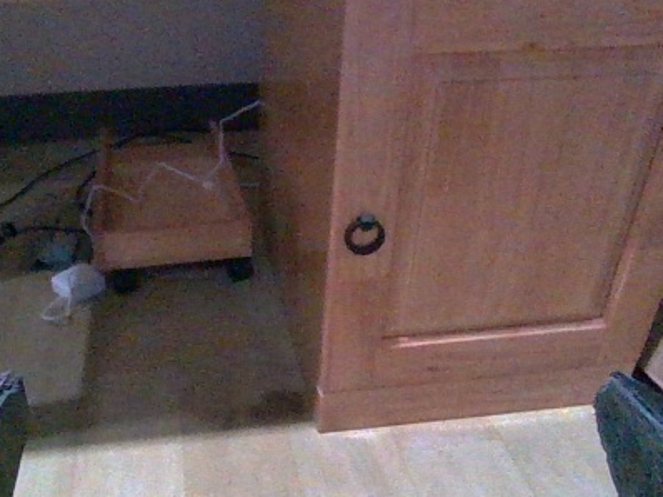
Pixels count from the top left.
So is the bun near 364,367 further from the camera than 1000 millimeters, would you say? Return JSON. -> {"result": null}
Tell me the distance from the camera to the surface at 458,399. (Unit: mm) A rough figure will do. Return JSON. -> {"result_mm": 845}
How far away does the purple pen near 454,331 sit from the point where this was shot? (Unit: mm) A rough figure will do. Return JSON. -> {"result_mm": null}
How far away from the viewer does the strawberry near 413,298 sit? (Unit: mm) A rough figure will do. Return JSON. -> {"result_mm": null}
